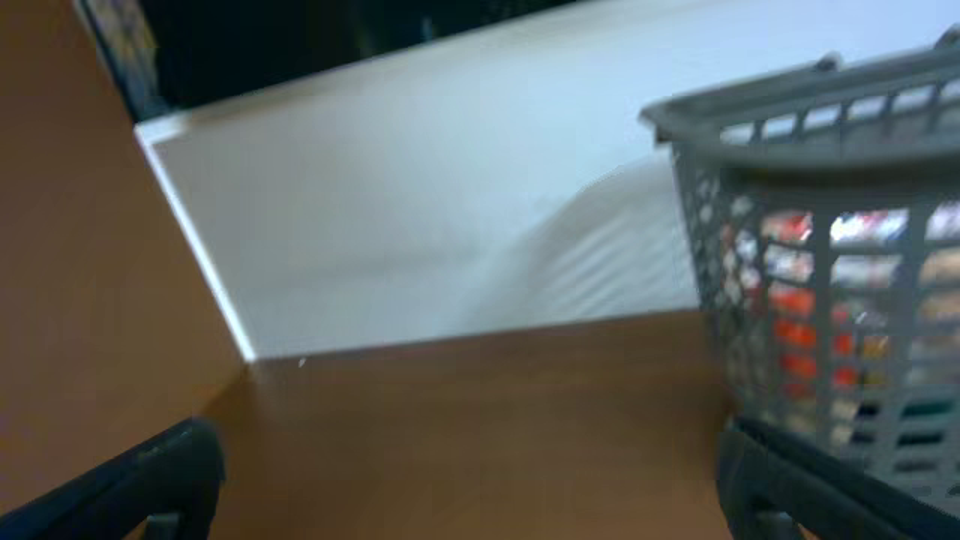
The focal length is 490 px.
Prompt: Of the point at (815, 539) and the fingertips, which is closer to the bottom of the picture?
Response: the point at (815, 539)

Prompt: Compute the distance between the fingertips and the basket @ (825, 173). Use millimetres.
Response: 194 mm

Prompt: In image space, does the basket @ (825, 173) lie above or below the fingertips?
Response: above

